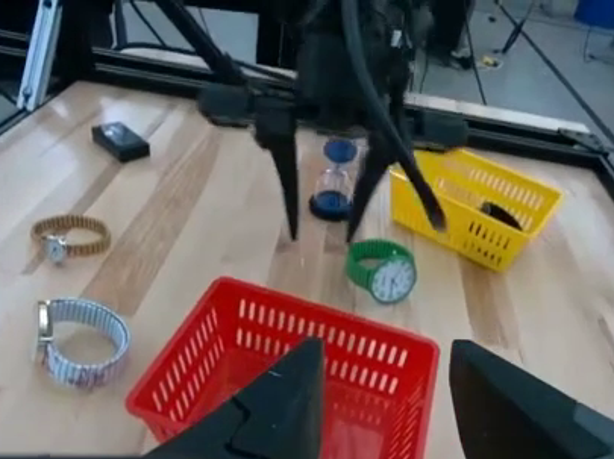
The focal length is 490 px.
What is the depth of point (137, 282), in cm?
39.0
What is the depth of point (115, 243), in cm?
42.2
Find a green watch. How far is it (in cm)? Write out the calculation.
Pixel: (382, 273)
Edge pixels: (346, 271), (416, 271)
Span in pixels = 416 - 346 = 70 px
Real span: about 5.9 cm
Depth = focal length * real span / span in pixels = 490 * 5.9 / 70 = 41.3 cm
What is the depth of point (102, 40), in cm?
70.0
